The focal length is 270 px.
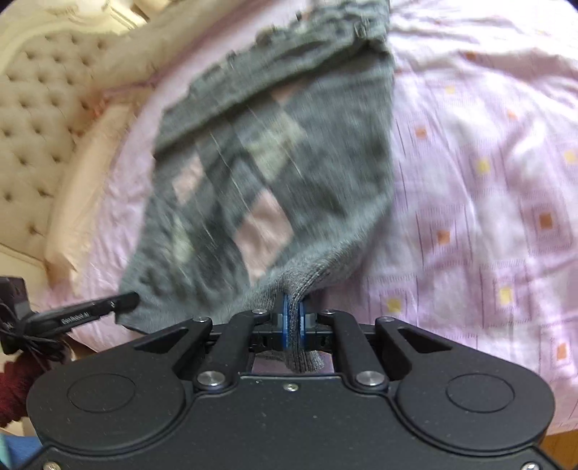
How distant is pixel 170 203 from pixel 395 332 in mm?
343

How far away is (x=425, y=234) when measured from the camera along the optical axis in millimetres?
170

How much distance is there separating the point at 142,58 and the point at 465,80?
3.416ft

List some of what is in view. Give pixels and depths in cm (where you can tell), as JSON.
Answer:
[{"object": "tufted cream headboard", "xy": [40, 119]}, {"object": "pillow", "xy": [83, 192], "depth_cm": 64.8}, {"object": "bedspread", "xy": [488, 181], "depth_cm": 15.0}]

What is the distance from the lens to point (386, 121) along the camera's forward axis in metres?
0.201

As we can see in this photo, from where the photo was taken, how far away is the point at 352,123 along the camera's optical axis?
8.73 inches

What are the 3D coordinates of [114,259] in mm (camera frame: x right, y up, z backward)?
(-344, -40, -435)

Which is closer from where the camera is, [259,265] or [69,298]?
[259,265]

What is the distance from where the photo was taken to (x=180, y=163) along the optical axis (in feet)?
1.223

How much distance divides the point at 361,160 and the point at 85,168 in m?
0.875

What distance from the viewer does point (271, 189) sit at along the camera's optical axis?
249 millimetres

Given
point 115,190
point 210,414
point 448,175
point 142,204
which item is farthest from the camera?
point 115,190

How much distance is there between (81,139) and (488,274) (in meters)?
1.321

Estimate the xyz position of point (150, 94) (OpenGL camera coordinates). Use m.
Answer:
(-0.516, 0.514, -0.772)

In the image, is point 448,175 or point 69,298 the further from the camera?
point 69,298

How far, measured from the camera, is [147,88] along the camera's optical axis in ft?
2.578

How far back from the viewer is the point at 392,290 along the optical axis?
173mm

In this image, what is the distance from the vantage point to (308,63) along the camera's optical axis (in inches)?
10.85
